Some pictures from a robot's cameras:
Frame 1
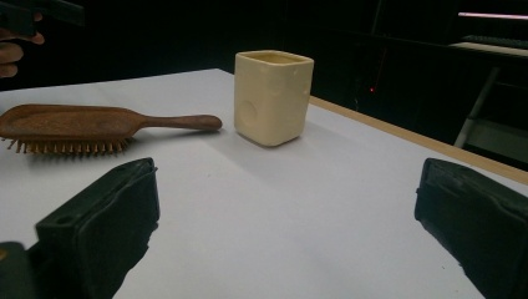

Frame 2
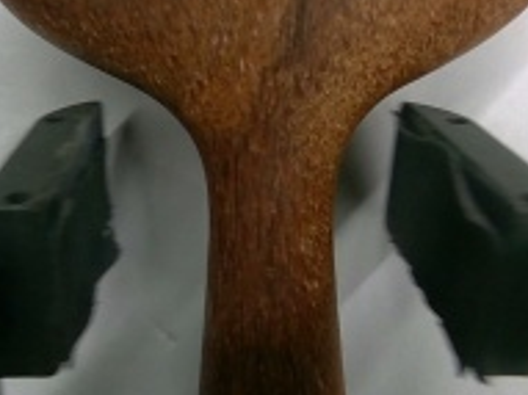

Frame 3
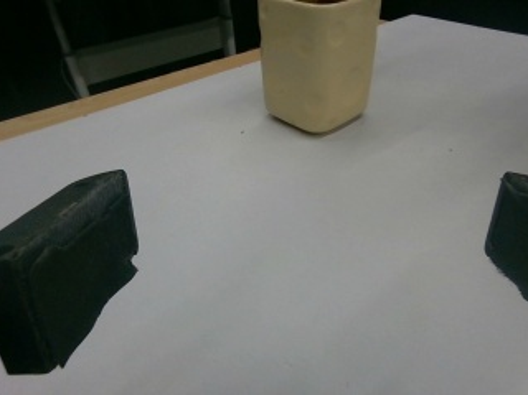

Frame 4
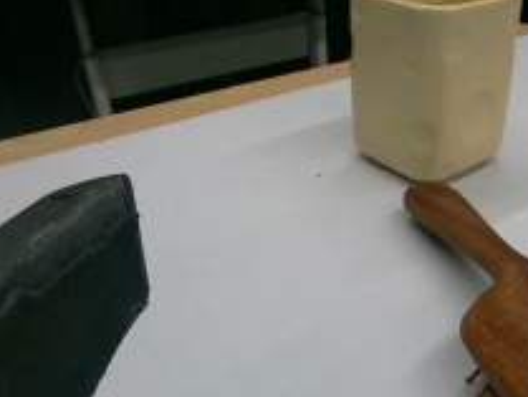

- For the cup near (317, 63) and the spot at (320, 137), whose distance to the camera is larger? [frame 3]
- The spot at (320, 137) is the more distant one.
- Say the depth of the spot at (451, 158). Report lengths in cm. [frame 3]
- It's roughly 29.3 centimeters from the lens.
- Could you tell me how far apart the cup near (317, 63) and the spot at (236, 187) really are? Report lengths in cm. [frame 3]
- Roughly 11.7 centimeters.
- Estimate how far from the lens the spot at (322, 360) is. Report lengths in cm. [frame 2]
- 7.6 centimeters, roughly.
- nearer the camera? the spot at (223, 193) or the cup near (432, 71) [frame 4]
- The cup near (432, 71) sits closer.
